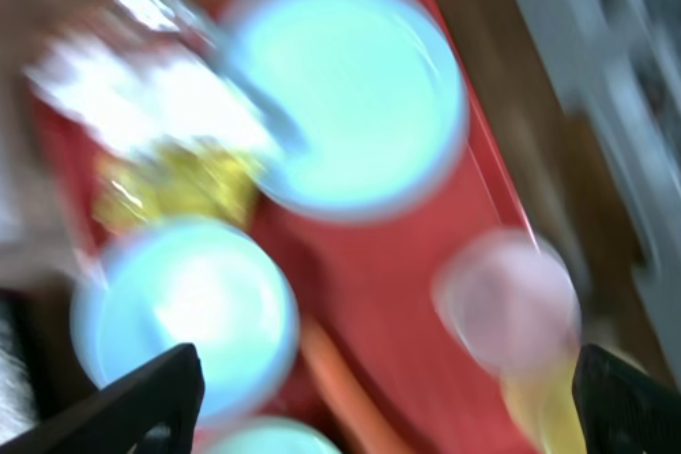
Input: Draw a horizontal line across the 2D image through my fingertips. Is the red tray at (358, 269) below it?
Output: no
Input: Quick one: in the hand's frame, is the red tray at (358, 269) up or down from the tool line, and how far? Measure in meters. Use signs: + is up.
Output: -0.111
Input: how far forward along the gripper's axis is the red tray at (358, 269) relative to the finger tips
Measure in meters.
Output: 0.204
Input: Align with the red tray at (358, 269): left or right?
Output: left
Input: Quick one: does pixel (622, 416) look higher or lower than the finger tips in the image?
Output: lower
